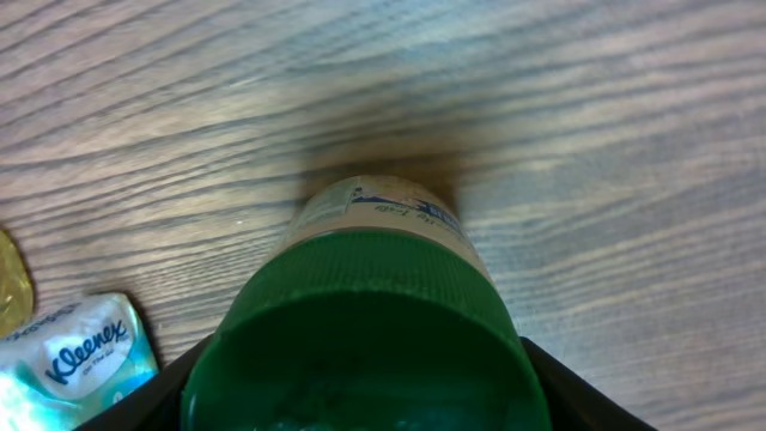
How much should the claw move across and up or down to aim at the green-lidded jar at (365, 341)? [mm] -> 2 mm to the left; 27 mm up
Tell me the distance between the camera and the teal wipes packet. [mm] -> Approx. 132 mm
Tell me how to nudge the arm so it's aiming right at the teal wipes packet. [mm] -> 104 mm to the left; 29 mm down
